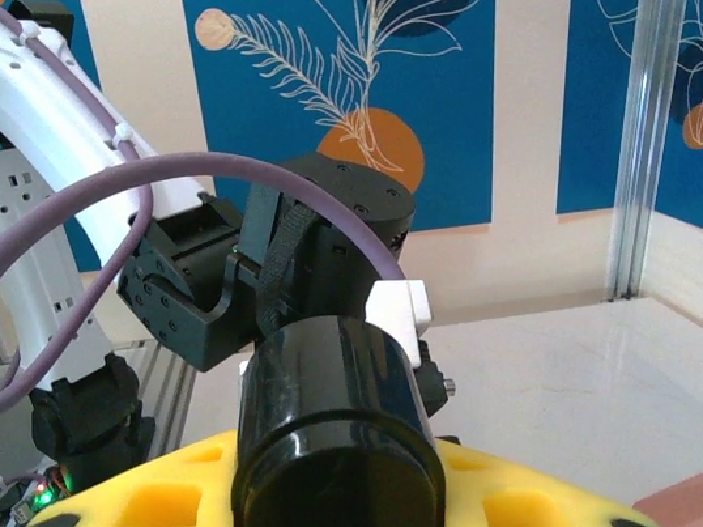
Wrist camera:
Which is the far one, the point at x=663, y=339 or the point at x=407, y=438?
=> the point at x=663, y=339
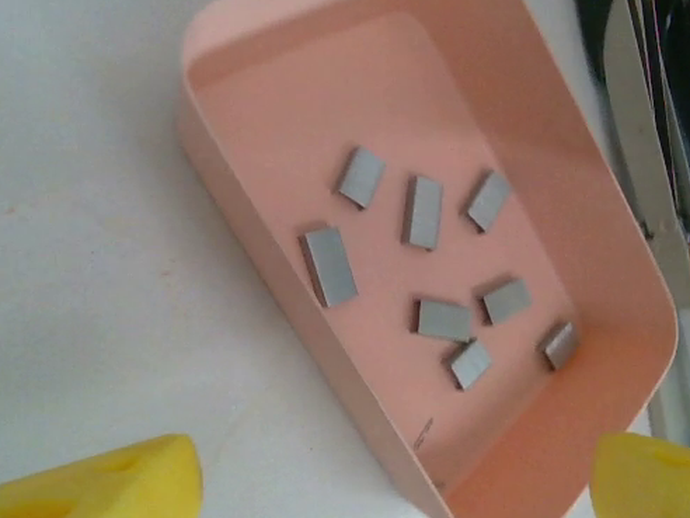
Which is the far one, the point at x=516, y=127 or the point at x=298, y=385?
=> the point at x=516, y=127
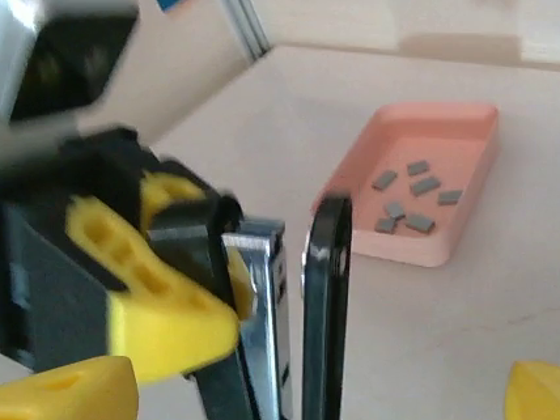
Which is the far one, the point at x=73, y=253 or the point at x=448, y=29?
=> the point at x=448, y=29
